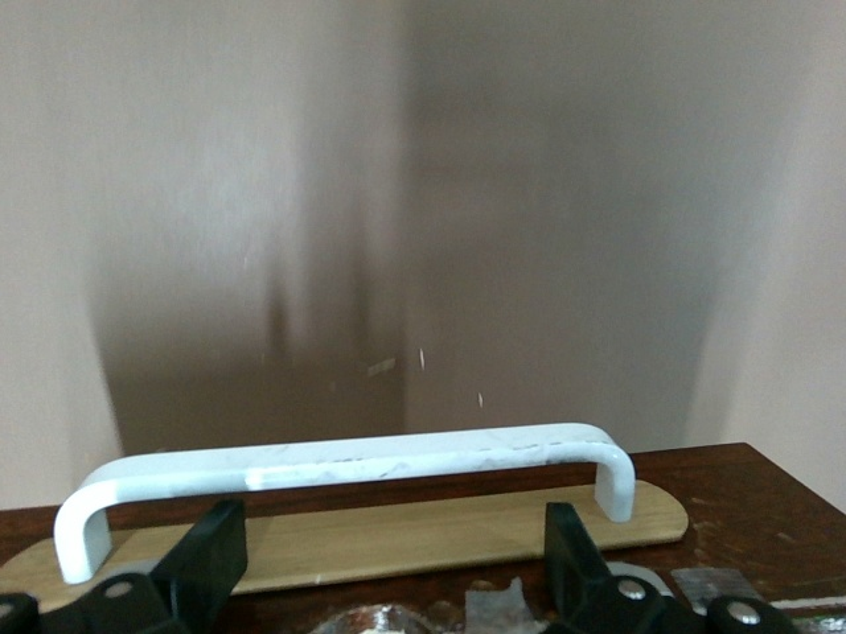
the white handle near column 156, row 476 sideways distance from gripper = Left: 7 cm
